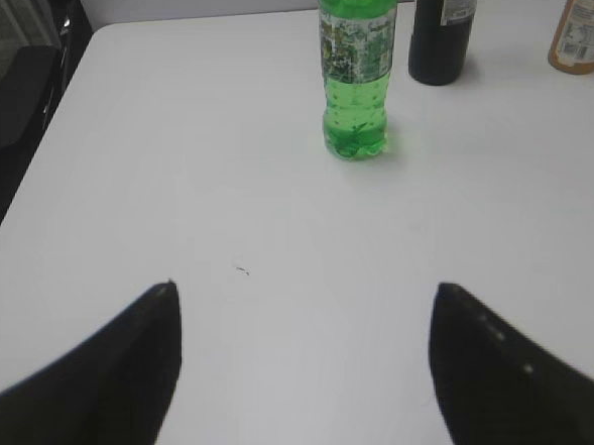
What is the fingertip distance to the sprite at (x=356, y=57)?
302 mm
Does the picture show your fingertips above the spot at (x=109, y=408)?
yes
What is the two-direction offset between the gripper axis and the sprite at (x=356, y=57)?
right: 45 mm and up: 34 mm
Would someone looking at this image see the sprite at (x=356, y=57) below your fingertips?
no
